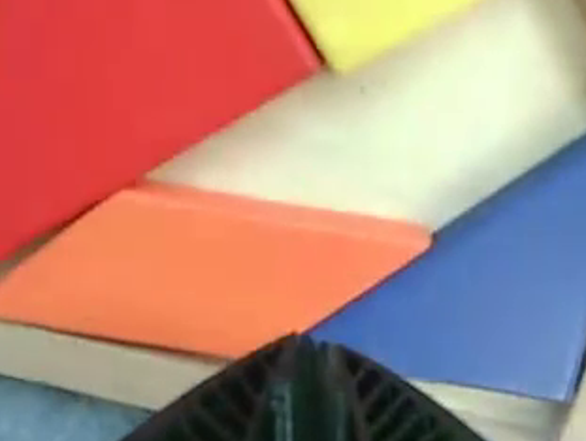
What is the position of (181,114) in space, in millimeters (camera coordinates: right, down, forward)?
(-16, -16, 126)

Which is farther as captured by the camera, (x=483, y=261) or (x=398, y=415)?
(x=483, y=261)

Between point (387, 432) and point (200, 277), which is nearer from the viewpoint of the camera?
point (387, 432)

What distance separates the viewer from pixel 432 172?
132mm

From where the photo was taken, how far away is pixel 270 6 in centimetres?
11.9

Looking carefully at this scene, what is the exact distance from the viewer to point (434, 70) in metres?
0.127

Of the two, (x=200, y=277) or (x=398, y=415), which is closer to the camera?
(x=398, y=415)

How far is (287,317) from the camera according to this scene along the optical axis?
137mm

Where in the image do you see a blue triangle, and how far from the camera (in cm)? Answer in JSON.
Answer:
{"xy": [517, 277], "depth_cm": 13.0}

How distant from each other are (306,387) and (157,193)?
0.041m

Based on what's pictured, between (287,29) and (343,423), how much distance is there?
0.055 m

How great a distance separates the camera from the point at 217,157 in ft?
0.444

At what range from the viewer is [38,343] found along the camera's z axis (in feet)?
0.476

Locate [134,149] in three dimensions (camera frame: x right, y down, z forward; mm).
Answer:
(-23, -11, 129)

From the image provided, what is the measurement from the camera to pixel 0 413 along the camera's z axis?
15.8 centimetres

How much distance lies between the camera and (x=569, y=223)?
0.126 m

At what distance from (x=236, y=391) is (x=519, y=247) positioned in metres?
0.049

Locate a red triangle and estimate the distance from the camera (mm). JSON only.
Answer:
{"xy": [112, 31], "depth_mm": 124}

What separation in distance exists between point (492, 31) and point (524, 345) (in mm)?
50
